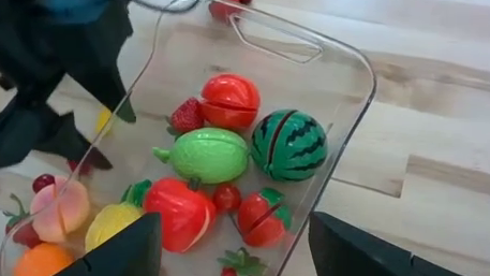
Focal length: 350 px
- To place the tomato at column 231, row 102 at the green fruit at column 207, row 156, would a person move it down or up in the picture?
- down
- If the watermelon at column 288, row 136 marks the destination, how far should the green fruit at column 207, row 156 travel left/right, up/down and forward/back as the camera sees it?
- right: 6.4cm, up: 1.5cm and back: 1.5cm
